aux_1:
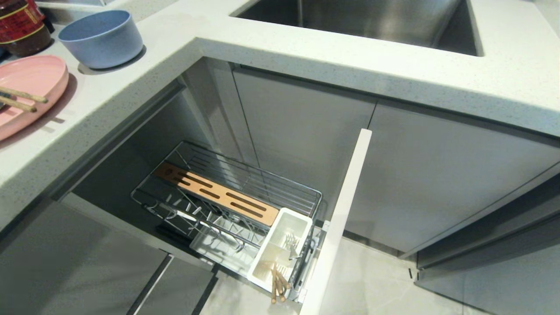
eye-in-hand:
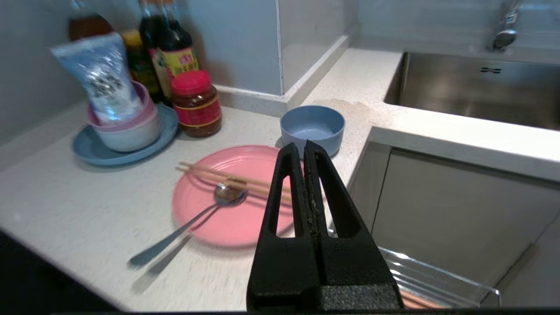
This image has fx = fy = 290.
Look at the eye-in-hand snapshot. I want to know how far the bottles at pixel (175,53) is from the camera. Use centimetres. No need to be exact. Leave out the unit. 56
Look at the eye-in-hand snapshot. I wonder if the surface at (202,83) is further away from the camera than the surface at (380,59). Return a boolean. False
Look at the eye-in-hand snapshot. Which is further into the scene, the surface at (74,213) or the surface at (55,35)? surface at (55,35)
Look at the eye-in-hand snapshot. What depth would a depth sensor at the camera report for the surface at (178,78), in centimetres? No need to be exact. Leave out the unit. 55
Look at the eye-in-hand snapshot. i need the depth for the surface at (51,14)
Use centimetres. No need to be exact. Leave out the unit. 55
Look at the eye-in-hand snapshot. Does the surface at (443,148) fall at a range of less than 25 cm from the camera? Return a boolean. False
